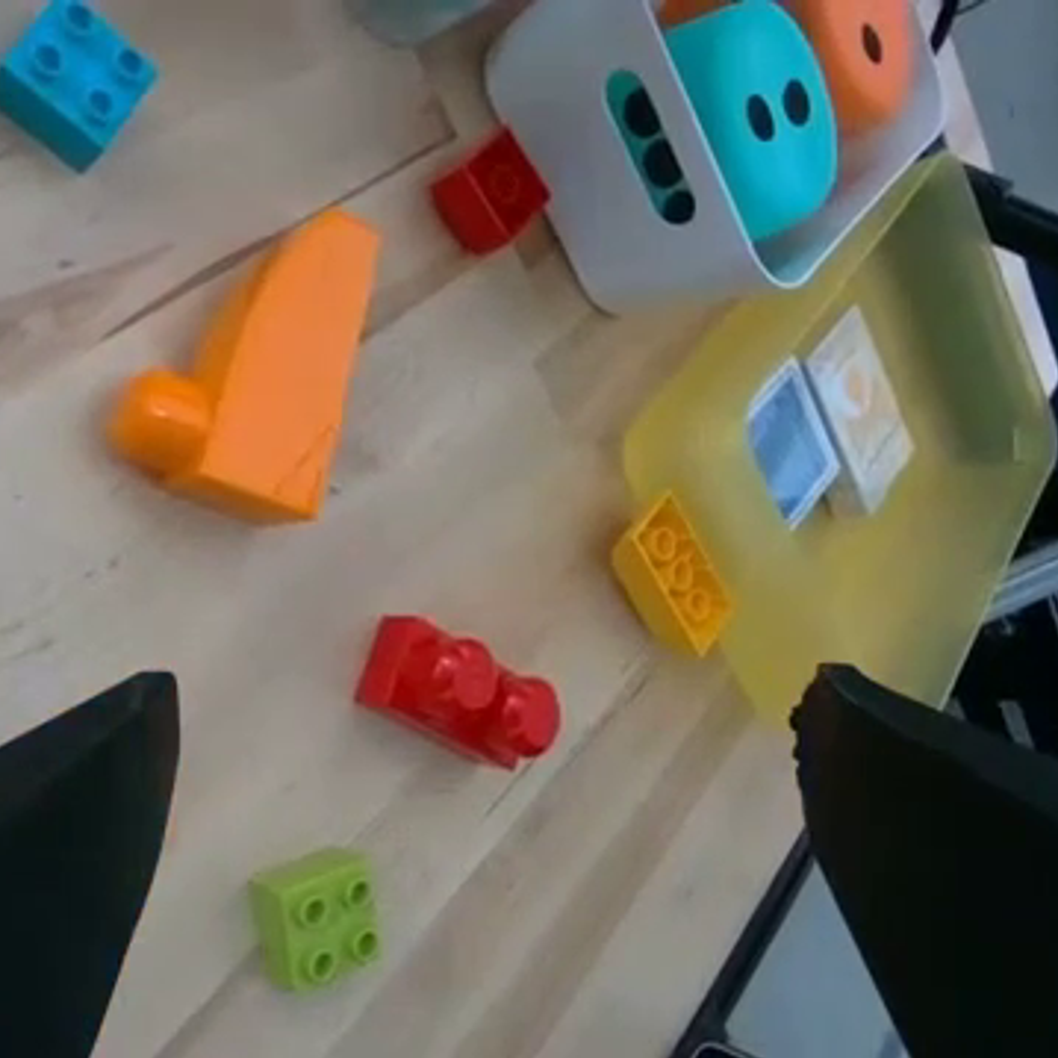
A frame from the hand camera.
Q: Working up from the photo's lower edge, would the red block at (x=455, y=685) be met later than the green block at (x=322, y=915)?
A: Yes.
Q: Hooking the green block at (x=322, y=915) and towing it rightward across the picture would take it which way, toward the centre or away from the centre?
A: Toward the centre.
